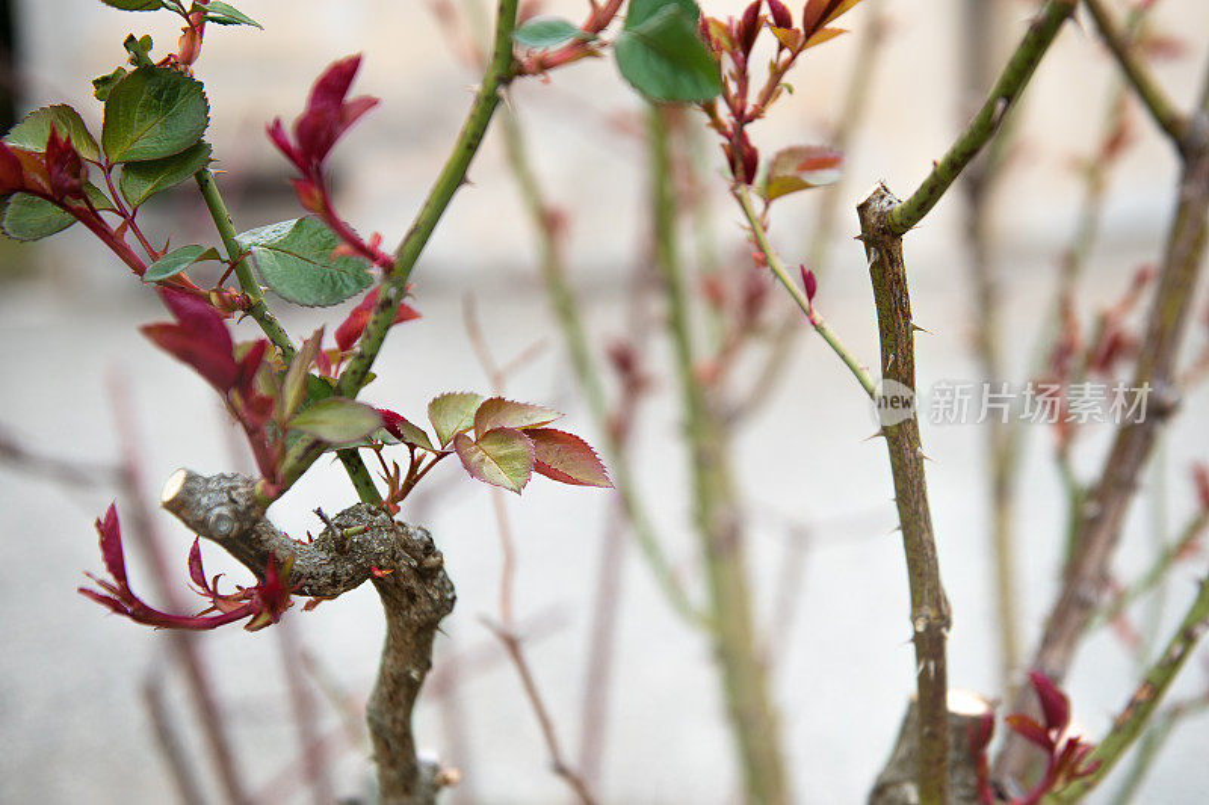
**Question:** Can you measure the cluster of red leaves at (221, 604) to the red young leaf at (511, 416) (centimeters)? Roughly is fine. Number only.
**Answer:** 10

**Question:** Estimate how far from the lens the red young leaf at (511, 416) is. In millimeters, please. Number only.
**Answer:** 470

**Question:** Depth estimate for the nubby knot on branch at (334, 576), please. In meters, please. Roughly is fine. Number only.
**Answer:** 0.46

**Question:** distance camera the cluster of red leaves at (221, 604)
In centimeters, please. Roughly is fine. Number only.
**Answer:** 45

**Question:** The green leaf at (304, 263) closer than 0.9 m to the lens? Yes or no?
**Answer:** Yes

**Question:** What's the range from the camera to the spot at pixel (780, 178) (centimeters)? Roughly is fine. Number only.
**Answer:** 52

